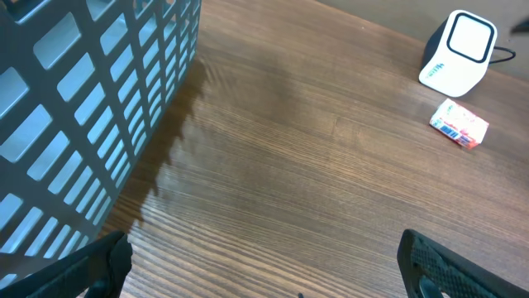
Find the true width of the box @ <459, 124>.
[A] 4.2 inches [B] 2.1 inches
[B] 2.1 inches
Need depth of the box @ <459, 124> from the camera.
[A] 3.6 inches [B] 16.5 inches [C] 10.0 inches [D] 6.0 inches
[B] 16.5 inches
